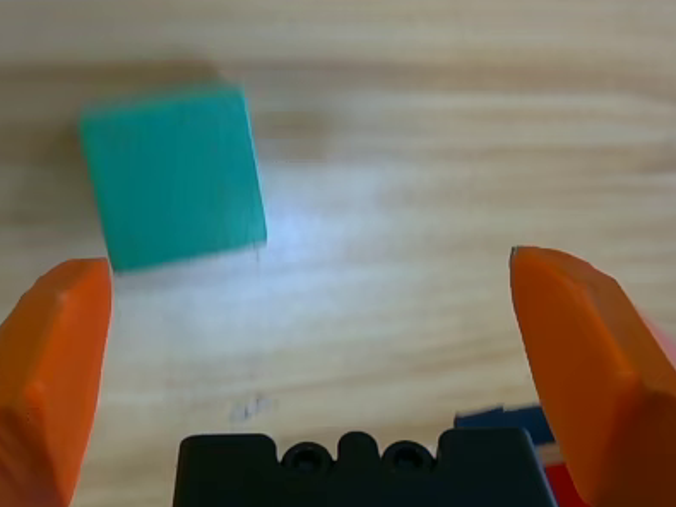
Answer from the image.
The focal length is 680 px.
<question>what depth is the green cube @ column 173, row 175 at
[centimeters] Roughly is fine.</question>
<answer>The depth is 16 cm.</answer>
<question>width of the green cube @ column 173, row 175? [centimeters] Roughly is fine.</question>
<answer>Probably around 4 cm.</answer>
